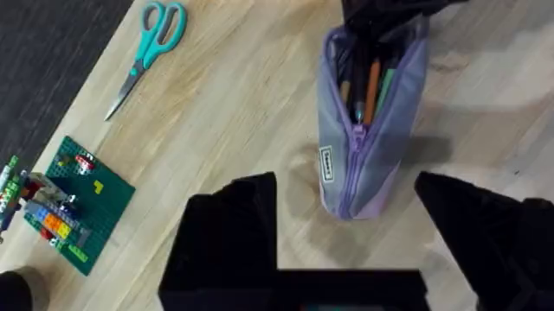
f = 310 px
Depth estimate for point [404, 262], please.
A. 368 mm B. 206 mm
A.
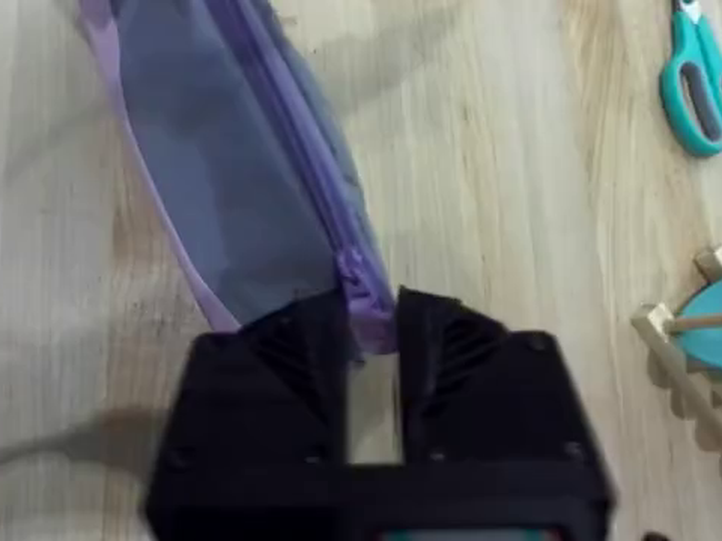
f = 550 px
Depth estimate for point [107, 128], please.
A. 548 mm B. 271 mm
B.
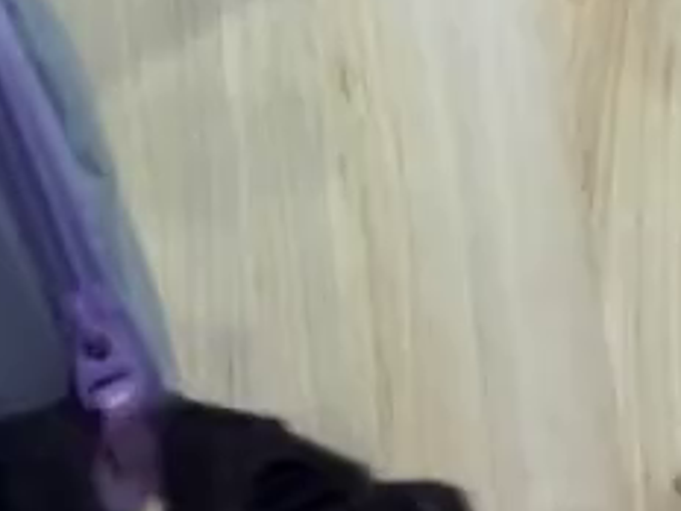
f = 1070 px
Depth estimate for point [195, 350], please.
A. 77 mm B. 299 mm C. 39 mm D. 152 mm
B.
